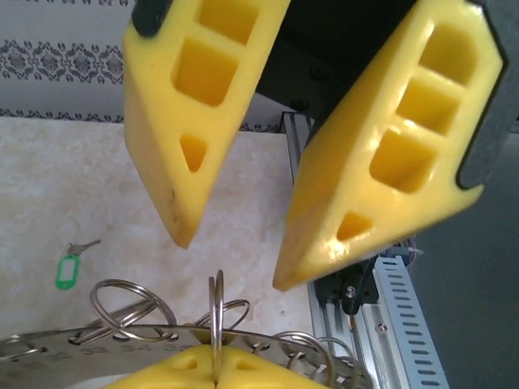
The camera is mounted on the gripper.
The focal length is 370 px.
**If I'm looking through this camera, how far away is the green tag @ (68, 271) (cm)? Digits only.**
44.7

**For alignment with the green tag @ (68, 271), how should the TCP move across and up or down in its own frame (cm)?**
left: 17.7 / down: 16.8

